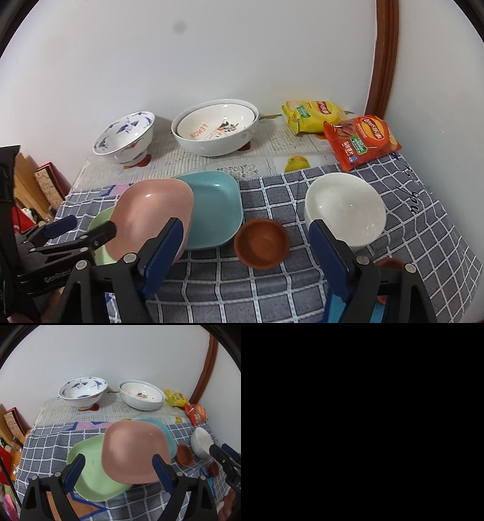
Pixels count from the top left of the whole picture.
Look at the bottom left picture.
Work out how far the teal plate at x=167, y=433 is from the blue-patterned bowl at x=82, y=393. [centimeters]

approximately 36.3cm

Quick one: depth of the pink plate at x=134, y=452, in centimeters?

approximately 19.7cm

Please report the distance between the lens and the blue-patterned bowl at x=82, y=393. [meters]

approximately 0.356m

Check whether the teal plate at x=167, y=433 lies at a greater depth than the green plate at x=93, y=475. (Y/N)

Y

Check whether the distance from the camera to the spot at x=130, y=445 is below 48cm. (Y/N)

Y

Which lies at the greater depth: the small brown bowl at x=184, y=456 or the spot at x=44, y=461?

the small brown bowl at x=184, y=456

